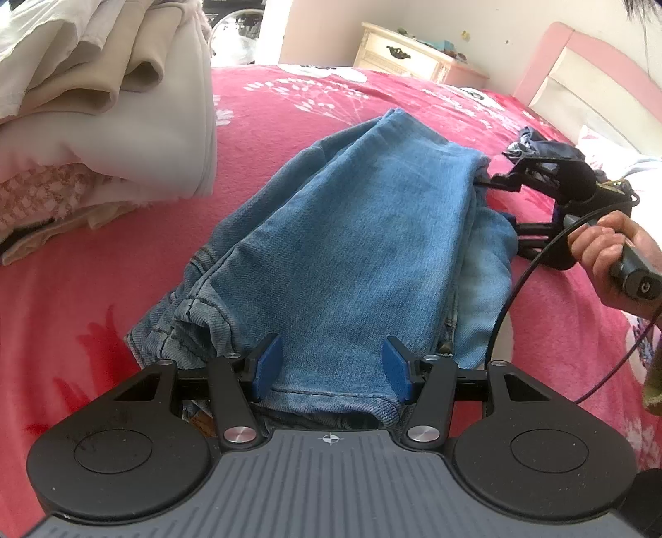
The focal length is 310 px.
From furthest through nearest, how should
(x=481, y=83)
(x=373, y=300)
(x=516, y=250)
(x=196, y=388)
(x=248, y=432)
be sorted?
(x=481, y=83) → (x=516, y=250) → (x=373, y=300) → (x=196, y=388) → (x=248, y=432)

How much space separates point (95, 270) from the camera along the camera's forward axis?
16.9 cm

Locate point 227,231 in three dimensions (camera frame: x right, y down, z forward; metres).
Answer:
(-0.064, -0.022, 0.177)

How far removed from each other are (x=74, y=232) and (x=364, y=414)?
0.244 meters

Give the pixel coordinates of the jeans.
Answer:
(356, 248)

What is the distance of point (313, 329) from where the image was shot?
161mm

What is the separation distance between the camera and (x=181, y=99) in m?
0.147

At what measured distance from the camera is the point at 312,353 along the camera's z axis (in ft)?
0.499

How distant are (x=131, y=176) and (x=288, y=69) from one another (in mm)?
459

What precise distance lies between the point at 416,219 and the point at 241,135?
20.5 centimetres

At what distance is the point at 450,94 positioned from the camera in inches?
27.19

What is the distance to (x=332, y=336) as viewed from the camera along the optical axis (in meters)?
0.160

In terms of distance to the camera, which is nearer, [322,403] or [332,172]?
[322,403]

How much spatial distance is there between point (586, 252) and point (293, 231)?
25.4 centimetres

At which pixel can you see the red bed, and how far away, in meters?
(290, 112), 0.363 meters

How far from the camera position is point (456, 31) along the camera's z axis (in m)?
1.138

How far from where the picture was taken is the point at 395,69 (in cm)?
113.9

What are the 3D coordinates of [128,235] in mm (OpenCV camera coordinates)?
(-155, -24, 193)

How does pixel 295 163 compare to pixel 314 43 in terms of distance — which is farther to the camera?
pixel 314 43
